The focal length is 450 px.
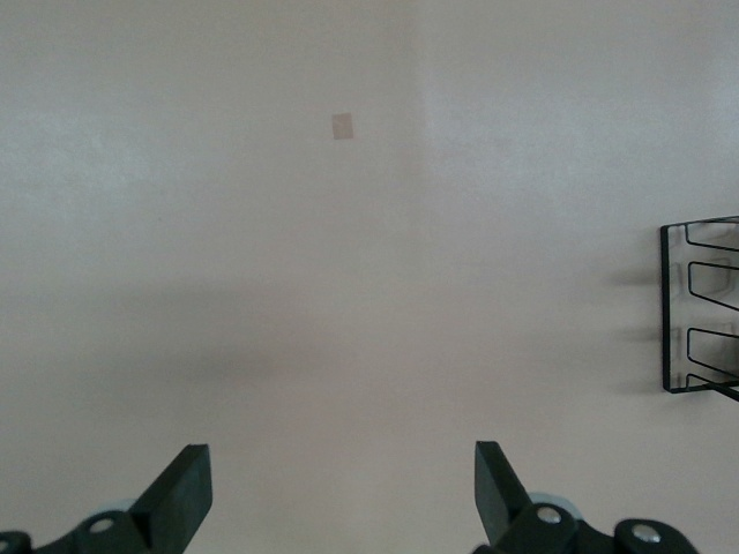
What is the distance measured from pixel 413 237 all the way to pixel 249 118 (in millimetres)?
247

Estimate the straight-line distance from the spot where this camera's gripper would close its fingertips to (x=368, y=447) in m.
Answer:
0.47

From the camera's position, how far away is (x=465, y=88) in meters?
0.54

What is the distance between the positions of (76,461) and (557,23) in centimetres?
83.6

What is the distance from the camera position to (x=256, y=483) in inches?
24.16

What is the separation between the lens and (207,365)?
0.59 meters

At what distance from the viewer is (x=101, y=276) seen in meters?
0.57

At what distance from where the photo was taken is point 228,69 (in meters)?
0.53

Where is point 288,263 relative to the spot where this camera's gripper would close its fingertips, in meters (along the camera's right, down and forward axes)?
(-0.097, -0.085, 0.404)

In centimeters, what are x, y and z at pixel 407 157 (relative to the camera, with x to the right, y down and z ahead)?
(4.2, -15.3, 55.0)

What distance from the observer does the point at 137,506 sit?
116 millimetres

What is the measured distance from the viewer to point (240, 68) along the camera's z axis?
1.738ft

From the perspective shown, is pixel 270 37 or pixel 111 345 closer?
pixel 270 37

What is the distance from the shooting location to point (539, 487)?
622mm

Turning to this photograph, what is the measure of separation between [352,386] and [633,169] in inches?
17.82

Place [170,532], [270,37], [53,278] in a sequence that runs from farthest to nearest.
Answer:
1. [53,278]
2. [270,37]
3. [170,532]

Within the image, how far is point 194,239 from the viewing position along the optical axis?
1.841ft

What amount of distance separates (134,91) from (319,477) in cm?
54.7

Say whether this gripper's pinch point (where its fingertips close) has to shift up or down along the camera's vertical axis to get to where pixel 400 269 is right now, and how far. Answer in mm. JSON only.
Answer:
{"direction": "up", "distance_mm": 78}

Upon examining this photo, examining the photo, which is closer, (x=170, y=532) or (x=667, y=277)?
(x=170, y=532)

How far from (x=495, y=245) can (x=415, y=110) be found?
0.639 feet

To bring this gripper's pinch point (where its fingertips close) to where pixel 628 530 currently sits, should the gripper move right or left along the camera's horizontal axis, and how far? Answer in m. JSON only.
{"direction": "right", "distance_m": 0.066}

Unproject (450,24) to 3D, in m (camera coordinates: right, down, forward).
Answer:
(0.092, -0.305, 0.527)

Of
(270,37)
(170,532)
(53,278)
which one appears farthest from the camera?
(53,278)

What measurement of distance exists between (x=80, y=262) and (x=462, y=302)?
19.30 inches

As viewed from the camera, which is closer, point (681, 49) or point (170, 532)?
point (170, 532)

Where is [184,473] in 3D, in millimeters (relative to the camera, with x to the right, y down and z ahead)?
(-55, 56, 130)
